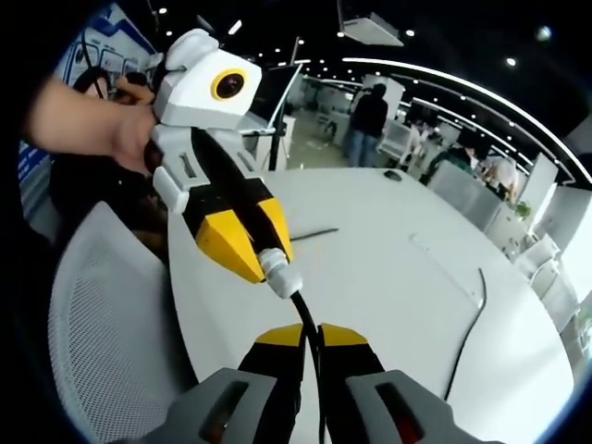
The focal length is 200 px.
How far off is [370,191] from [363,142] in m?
2.505

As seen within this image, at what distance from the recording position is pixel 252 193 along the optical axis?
0.419ft

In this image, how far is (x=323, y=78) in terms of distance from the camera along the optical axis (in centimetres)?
433.0

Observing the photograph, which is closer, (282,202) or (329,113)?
(282,202)

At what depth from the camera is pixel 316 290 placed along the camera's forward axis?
0.323m

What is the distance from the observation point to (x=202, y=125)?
0.124 meters

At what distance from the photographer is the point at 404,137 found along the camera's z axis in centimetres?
235.4

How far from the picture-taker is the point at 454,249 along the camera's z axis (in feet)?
1.695

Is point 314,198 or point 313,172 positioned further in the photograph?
point 313,172

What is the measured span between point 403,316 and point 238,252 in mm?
333

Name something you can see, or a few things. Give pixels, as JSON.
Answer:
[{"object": "black cable", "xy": [305, 317]}]

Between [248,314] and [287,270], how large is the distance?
20.2 centimetres

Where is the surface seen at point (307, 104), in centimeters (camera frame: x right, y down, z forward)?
(7.1, -338.5, 450.8)

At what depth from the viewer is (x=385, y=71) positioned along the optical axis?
3.643 metres

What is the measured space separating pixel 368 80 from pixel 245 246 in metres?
5.988

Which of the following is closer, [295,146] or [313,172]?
[313,172]

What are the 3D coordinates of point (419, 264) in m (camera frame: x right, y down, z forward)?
(0.287, 0.086, 0.427)

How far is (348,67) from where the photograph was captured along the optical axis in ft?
13.040
